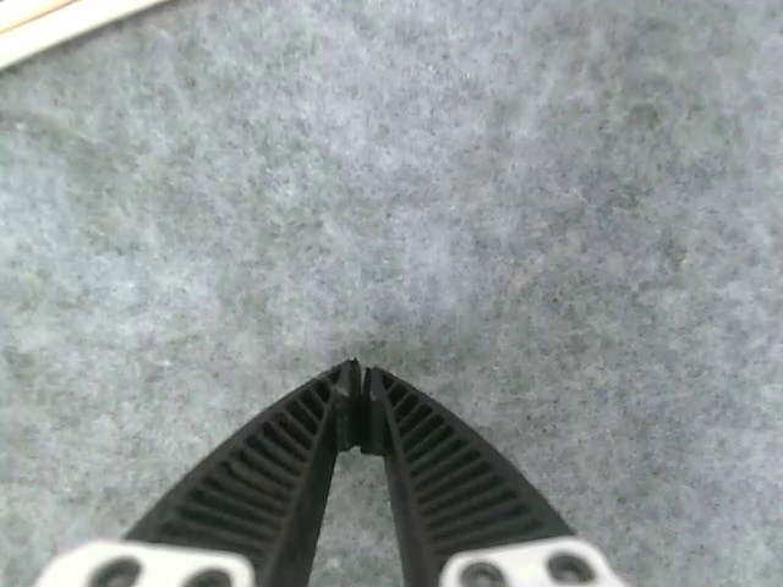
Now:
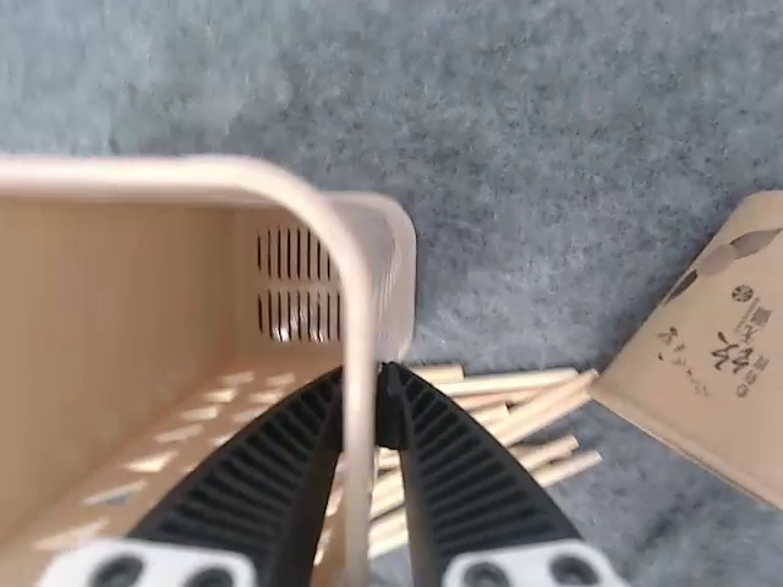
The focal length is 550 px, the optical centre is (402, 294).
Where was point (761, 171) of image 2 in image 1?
out of view
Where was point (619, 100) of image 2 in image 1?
out of view
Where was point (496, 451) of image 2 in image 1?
on the gripper
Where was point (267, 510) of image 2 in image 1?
on the gripper
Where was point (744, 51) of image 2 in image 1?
out of view
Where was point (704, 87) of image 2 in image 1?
out of view
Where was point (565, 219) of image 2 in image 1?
out of view
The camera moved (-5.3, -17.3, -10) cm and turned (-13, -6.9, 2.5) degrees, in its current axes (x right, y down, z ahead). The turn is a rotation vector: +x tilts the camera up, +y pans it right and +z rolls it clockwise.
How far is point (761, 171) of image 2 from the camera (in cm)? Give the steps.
In image 1: out of view, so can't triangulate
Depth by eye ~ 18.6 cm
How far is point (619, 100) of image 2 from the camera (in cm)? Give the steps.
In image 1: out of view, so can't triangulate
Depth by eye ~ 18.6 cm
